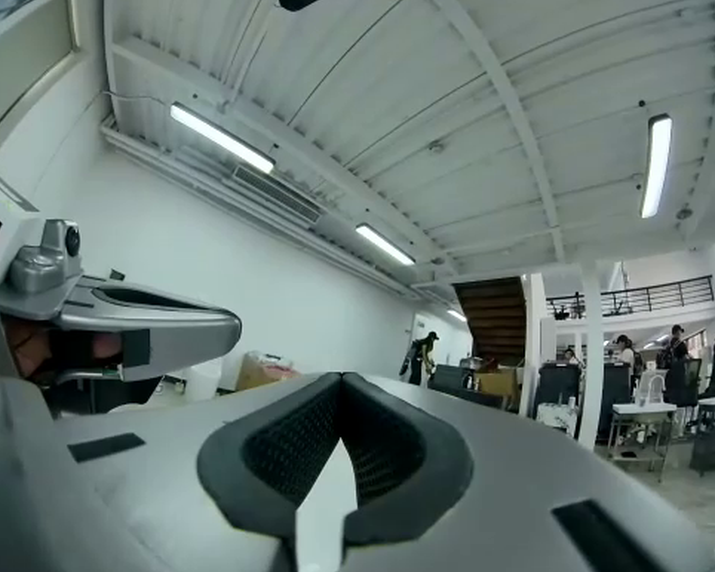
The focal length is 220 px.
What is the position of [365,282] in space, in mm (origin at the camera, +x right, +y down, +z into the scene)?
(161, -71, 4401)

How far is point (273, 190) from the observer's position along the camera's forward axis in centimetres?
245.6

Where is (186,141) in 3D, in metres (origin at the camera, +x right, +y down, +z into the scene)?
(-2.124, -1.770, 2.021)

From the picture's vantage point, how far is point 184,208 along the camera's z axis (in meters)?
2.490

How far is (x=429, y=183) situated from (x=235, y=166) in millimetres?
2386

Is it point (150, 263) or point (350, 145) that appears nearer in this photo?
point (350, 145)

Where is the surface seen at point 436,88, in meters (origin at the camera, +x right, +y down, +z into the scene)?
(0.584, -1.369, 1.204)

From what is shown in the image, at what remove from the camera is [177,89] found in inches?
51.75

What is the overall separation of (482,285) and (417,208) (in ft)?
7.112

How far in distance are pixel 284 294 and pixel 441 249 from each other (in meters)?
2.494

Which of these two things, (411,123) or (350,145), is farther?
(350,145)

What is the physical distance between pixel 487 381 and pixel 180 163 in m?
4.835

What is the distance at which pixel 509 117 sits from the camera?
1249 millimetres

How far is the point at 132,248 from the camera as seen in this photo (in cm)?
206.2

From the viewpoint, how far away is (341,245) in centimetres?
392.0

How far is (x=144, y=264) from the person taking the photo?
2161mm

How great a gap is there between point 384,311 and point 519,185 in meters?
3.335

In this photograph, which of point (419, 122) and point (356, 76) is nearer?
point (356, 76)

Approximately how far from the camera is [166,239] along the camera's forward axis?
2.347 metres

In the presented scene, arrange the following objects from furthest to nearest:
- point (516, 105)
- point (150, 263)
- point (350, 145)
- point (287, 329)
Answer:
1. point (287, 329)
2. point (150, 263)
3. point (350, 145)
4. point (516, 105)

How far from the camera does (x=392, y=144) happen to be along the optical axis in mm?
1786

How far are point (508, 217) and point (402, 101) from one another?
1808mm

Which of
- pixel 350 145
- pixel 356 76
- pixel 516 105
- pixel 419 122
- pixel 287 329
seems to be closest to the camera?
pixel 516 105
